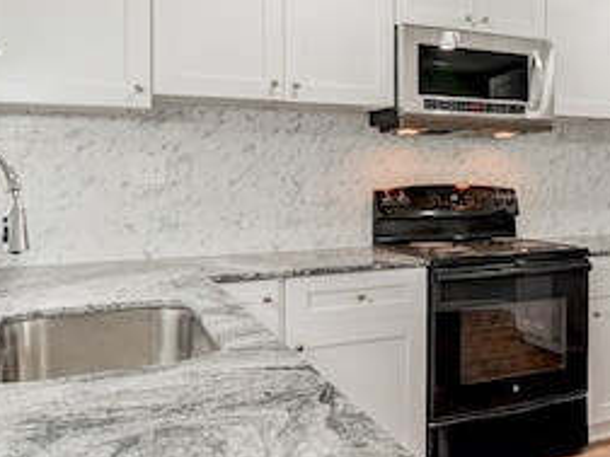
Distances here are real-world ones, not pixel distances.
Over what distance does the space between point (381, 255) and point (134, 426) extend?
2.07 meters

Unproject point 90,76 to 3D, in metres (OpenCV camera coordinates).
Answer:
(-0.73, -0.56, 2.85)

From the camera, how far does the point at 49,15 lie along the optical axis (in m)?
2.80

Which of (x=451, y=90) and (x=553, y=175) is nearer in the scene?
(x=451, y=90)

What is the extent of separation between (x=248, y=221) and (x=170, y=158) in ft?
1.36

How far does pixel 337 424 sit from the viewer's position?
111 cm

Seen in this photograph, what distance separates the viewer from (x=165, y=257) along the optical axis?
3266 millimetres

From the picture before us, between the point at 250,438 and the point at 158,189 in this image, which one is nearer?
the point at 250,438

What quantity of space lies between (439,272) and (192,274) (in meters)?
0.95

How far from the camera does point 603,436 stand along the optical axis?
328 centimetres

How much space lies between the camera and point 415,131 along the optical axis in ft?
11.1

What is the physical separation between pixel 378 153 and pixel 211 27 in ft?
3.26

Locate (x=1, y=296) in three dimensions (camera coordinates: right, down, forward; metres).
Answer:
(-0.82, 0.18, 2.34)

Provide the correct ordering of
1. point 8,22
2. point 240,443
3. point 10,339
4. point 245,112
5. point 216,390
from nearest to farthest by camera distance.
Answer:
1. point 240,443
2. point 216,390
3. point 10,339
4. point 8,22
5. point 245,112

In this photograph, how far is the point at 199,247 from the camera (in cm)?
331

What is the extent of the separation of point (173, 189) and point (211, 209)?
0.18m

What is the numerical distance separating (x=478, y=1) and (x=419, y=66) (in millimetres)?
474

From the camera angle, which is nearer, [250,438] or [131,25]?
[250,438]

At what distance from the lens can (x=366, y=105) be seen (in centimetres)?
311

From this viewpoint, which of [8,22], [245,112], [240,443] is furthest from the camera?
[245,112]

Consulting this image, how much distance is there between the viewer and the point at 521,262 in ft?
9.76

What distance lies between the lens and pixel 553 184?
12.4 ft

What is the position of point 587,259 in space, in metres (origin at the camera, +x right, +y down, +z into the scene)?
(1.26, 0.15, 3.06)
